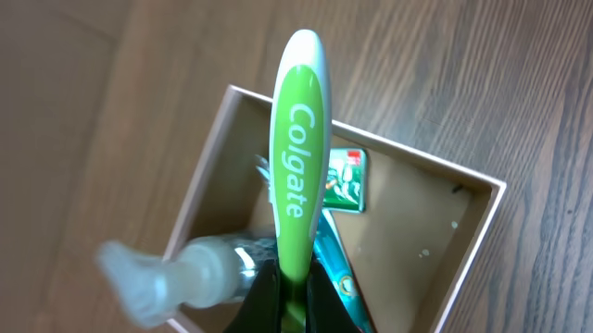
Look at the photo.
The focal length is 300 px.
From where the camera stands, is the spot at pixel (199, 92) or the spot at pixel (394, 44) closer? Format: JSON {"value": "spot at pixel (394, 44)"}
For the spot at pixel (574, 159) and the spot at pixel (174, 60), which is farther from the camera? Format: JSON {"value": "spot at pixel (174, 60)"}
In the actual world, the spot at pixel (119, 315) is how far from the spot at pixel (174, 60)? (Unit: cm) Round it. Format: JSON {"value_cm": 35}
Quick check: how far is the spot at pixel (574, 159) from the spot at pixel (288, 161)? (Unit: cm) Round it. Format: JSON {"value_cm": 26}
Find how much deeper the spot at pixel (261, 77) is than the spot at pixel (288, 161) in this image. (Unit: cm) Round it. Format: JSON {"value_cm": 27}
what depth is the spot at pixel (119, 315) at
(Unit: cm) Round it. Format: JSON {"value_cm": 40}
